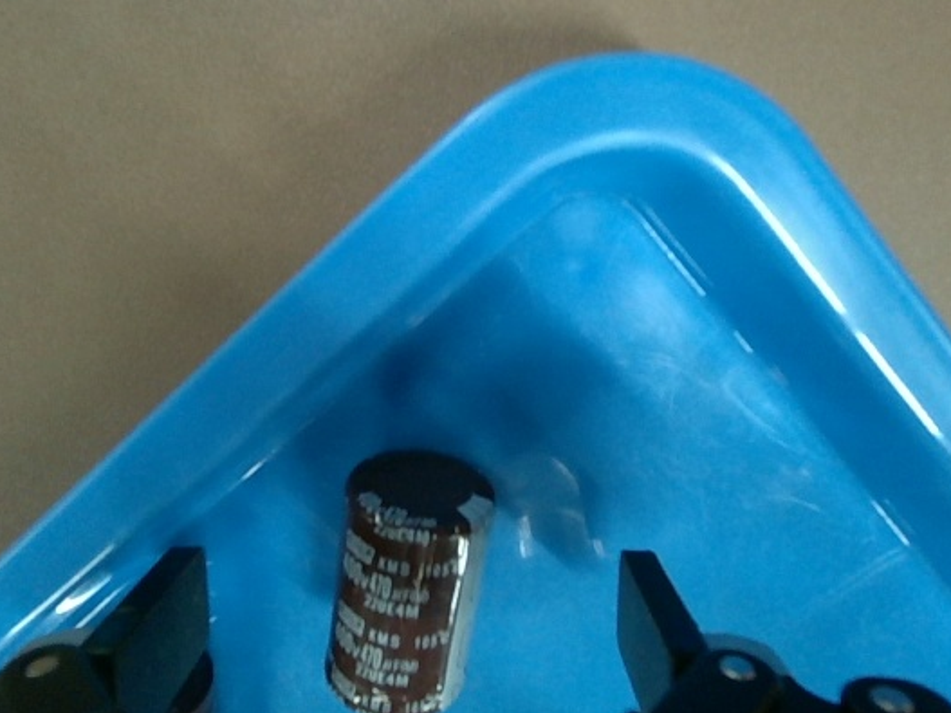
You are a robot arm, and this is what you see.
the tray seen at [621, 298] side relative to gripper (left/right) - Right
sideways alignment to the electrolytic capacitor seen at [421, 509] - 0.4 cm right
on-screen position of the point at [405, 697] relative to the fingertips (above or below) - Below
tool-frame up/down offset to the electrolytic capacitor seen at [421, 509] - 3.1 cm up
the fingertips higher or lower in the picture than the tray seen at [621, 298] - Lower
